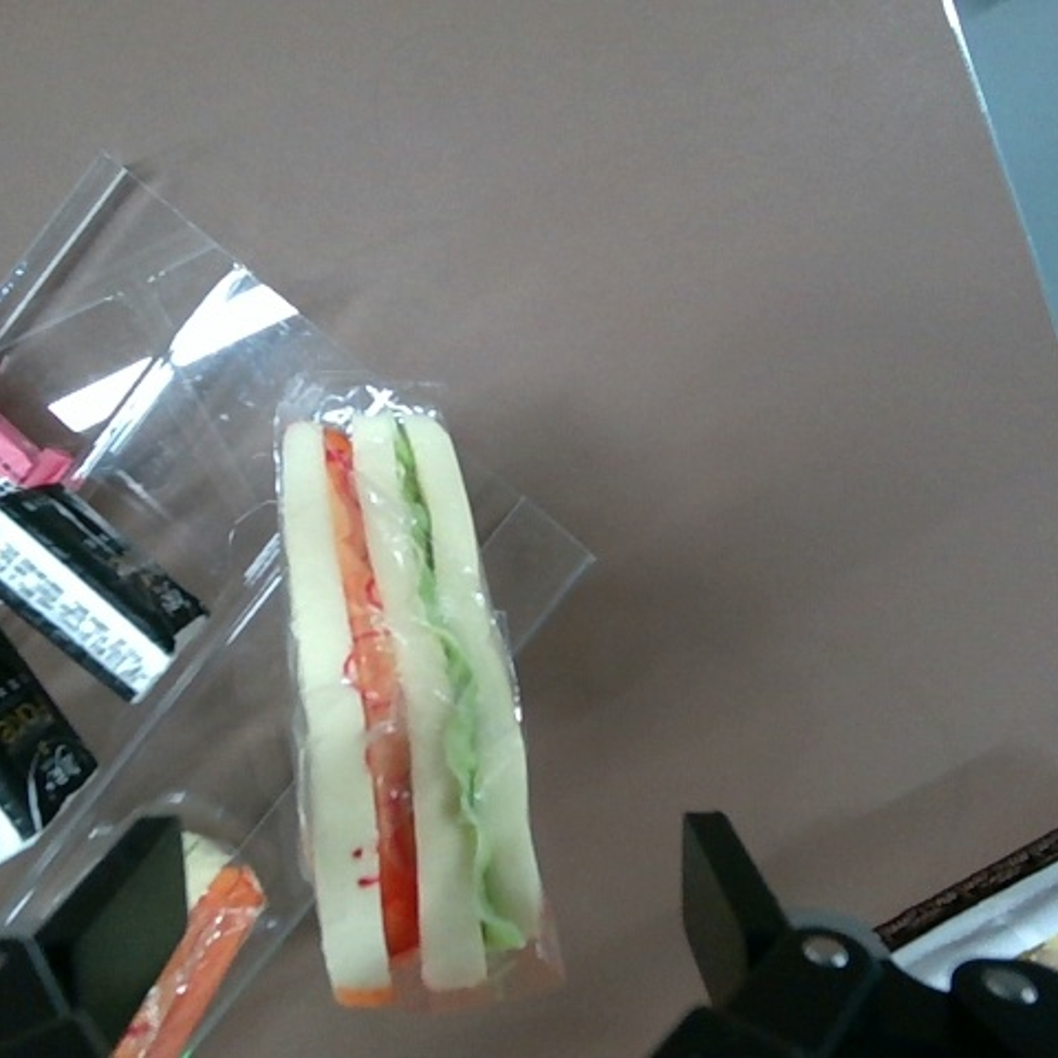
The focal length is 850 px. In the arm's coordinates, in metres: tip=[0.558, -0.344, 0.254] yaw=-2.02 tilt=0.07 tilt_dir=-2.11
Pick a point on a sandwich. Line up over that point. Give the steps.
Sandwich: pixel (413, 792)
Where the gripper would land: (441, 748)
Gap right in the image: about -0.006 m
Gap up in the image: about -0.008 m
Image right, in the arm's axes = (cos(yaw), sin(yaw)) = (cos(-2.02), sin(-2.02)) = (-0.434, -0.901)
Image up, in the arm's axes = (-sin(yaw), cos(yaw)) = (0.901, -0.434)
Move = gap right * image right + gap up * image up = -0.006 * (-0.434, -0.901) + (-0.008) * (0.901, -0.434) = (-0.005, 0.009) m
New position = tip + move = (0.558, -0.344) + (-0.005, 0.009) = (0.553, -0.335) m
Length of the move = sqrt((-0.005)^2 + 0.009^2) = 0.010 m
Lined up already (within 0.02 m)? 0.010 < 0.02, so yes
